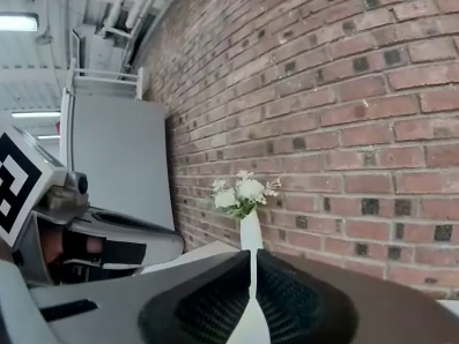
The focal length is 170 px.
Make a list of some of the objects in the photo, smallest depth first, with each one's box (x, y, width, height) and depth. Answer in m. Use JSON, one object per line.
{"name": "white flower bouquet", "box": [212, 171, 69, 49], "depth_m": 0.490}
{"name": "white vase", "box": [240, 210, 24, 40], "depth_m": 0.533}

